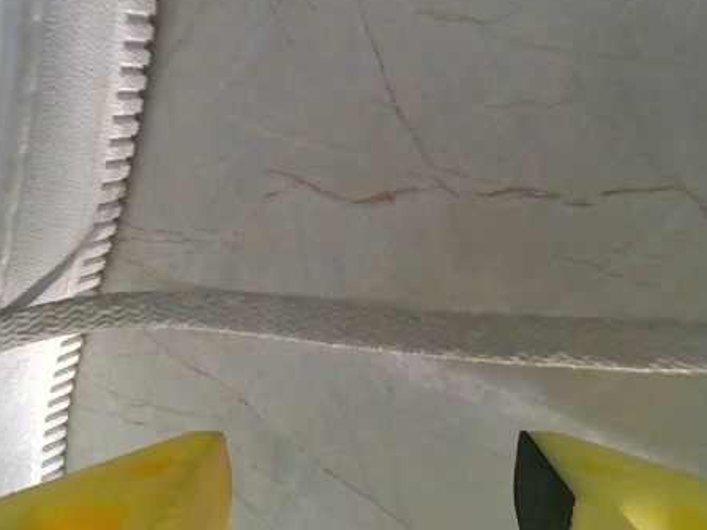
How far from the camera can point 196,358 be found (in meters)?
0.137

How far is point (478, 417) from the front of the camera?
0.112 metres

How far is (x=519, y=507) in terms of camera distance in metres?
0.094

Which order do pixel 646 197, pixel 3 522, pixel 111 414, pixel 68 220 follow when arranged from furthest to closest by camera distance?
pixel 111 414 > pixel 68 220 > pixel 646 197 > pixel 3 522

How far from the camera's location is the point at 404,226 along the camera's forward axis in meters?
0.107

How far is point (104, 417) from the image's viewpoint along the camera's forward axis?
0.156 m

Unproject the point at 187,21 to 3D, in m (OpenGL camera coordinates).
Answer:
(-0.031, 0.046, -0.115)

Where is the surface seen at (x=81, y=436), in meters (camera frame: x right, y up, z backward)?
(-0.070, -0.044, -0.162)

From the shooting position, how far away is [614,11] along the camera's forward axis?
0.085 metres

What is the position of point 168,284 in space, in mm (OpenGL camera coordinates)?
(-40, -4, -135)

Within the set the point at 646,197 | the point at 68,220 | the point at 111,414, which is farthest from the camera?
the point at 111,414

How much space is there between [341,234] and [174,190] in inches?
1.52

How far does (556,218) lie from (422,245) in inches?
0.91

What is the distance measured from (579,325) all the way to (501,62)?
0.043m

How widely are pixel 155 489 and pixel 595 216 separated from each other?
0.235 feet

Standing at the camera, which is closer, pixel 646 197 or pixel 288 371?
pixel 646 197

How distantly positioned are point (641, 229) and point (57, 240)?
0.349 feet

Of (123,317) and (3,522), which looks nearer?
(3,522)

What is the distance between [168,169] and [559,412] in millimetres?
88

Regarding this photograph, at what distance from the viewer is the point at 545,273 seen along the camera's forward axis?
3.91 inches

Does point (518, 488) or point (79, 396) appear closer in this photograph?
point (518, 488)

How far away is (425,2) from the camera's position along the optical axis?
0.095 meters

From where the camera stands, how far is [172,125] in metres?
0.123
